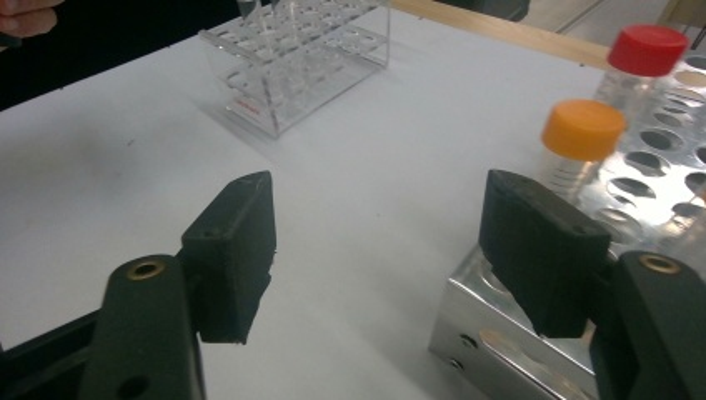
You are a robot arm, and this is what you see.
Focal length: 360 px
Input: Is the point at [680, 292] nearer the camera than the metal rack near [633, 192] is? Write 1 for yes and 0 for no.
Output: 1
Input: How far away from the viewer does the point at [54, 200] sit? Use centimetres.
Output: 27.7 cm.
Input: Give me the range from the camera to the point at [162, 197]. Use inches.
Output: 10.8 in.
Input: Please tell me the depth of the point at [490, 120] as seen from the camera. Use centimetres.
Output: 31.5 cm.
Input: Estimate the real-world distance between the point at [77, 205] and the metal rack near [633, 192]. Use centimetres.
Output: 35.1 cm.
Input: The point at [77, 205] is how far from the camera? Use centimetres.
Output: 27.2 cm.
